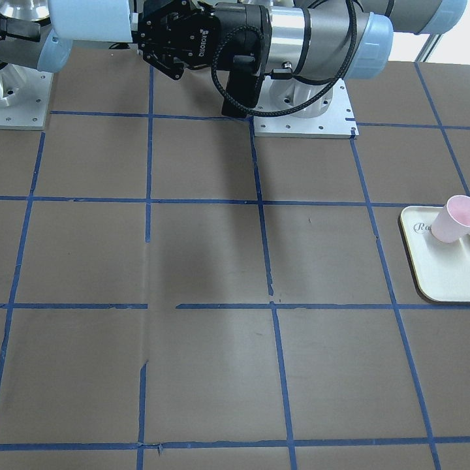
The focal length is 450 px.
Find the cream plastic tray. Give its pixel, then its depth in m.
(458, 271), 0.914 m
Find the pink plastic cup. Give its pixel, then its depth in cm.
(460, 213), 93.6 cm
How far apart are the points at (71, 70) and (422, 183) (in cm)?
89.0
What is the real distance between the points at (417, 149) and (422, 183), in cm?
10.4
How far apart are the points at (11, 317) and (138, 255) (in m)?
0.261
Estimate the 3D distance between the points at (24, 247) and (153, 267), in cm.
26.0
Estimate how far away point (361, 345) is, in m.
0.835
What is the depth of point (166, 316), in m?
0.841
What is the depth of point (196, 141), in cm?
105.2
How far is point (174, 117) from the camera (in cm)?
109.1
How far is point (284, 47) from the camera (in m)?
0.523
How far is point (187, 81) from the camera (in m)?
1.144
